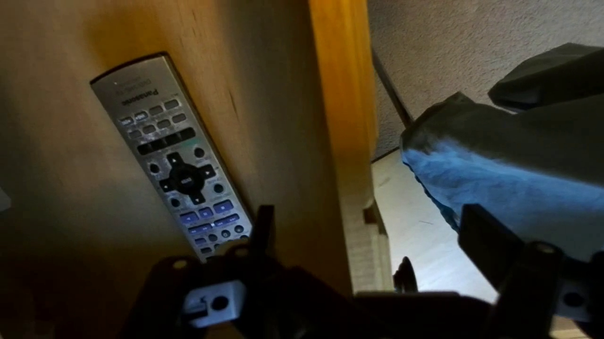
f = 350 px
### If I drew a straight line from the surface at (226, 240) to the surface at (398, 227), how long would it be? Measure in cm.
My estimate is 30.5 cm.

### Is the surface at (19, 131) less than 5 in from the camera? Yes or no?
no

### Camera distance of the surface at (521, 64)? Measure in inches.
Roughly 13.2 in from the viewpoint.

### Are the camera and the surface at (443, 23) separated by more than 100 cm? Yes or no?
no

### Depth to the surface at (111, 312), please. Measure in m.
About 0.300 m from the camera.

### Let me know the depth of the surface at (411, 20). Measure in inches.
The camera is 29.3 in from the surface at (411, 20).

